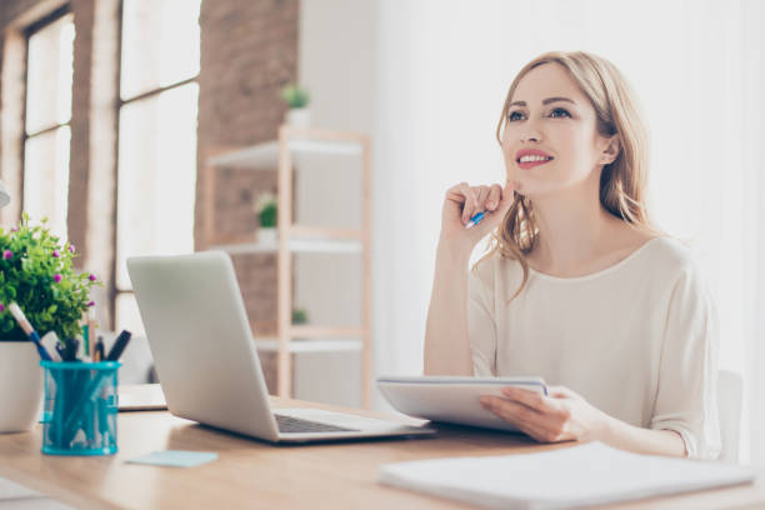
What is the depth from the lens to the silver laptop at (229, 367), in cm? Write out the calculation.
Edge pixels: (128, 261), (433, 432)
Real size across the line of sight ≈ 43.7 cm
Size in pixels = √((433 - 128)² + (432 - 261)²) = 350 px
Focal length ≈ 890 px
Depth = focal length × real size / size in pixels = 890 × 43.7 / 350 = 111.1 cm
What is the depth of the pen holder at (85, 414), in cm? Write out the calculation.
Edge pixels: (80, 362), (80, 456)
Real size across the line of sight ≈ 10.5 cm
Size in pixels = 456 - 362 = 94 px
Depth = focal length × real size / size in pixels = 890 × 10.5 / 94 = 99.4 cm
